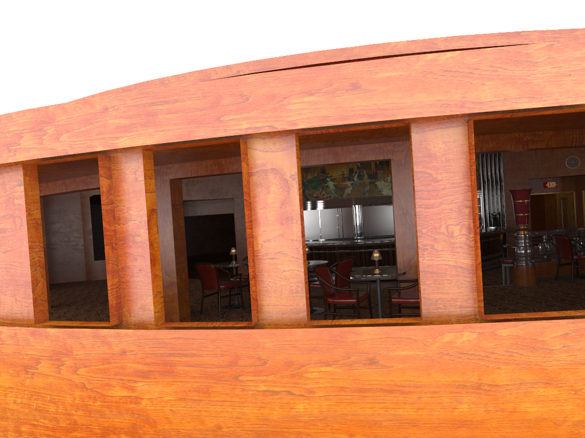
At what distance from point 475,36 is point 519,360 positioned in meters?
4.24

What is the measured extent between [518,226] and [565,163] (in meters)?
8.00

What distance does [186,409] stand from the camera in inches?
157

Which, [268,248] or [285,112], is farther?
[268,248]

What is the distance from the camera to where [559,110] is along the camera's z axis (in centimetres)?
353

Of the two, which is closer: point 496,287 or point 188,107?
point 188,107

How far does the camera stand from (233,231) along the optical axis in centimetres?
2894

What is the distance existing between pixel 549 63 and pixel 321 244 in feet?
32.1

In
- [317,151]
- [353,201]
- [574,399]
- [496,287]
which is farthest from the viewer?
[353,201]

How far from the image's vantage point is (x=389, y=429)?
12.0ft

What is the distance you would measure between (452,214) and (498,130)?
253 cm

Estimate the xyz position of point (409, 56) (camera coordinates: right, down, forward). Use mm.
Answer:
(814, -1182, 3531)

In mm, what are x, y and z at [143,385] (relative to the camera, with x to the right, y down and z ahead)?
(-1203, 1289, 4080)

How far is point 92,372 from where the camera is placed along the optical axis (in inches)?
167

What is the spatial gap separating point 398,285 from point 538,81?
311cm

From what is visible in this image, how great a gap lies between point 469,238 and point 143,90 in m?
2.74

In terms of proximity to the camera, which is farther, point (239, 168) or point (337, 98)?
point (239, 168)

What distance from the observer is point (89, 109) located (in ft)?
13.6

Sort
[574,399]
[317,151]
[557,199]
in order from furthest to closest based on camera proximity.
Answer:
[557,199]
[317,151]
[574,399]

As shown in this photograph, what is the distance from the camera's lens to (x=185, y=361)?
3967 mm

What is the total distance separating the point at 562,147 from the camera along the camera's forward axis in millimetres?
6288

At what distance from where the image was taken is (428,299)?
3.78 meters

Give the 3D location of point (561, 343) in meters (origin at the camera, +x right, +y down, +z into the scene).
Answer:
(1.85, 0.81, 3.49)
